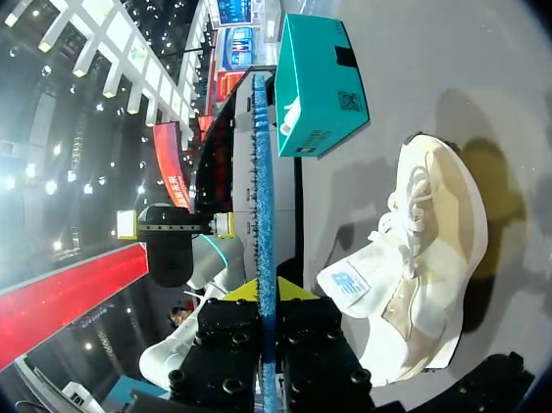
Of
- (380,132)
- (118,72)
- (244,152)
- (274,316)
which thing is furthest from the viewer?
(118,72)

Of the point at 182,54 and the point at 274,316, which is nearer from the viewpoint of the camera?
the point at 274,316

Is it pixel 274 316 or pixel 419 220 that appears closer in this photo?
pixel 274 316

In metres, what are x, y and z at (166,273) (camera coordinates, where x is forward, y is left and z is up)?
(0.234, 0.142, -0.088)

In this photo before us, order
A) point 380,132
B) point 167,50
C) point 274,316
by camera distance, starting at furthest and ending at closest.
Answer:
point 167,50
point 380,132
point 274,316

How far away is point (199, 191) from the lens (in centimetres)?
260.7

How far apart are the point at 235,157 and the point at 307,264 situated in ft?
6.679

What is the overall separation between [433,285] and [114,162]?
6.521 m

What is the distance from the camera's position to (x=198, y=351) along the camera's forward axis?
0.058m

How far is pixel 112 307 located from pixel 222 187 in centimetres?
506.5

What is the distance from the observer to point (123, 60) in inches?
148.51

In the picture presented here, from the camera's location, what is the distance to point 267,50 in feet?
17.997

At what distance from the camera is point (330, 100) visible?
339 mm

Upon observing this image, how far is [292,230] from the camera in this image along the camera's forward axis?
2.687 meters

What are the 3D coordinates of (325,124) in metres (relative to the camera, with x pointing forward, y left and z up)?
(0.386, -0.099, 0.163)

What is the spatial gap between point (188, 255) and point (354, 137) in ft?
1.320

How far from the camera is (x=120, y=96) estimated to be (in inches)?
167.16

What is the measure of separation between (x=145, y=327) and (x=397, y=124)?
773.6 centimetres

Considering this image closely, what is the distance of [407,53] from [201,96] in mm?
8168

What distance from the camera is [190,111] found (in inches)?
261.49

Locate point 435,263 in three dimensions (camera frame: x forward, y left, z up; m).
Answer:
(0.139, -0.142, -0.051)

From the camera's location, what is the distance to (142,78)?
4760mm

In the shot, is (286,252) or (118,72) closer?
(286,252)
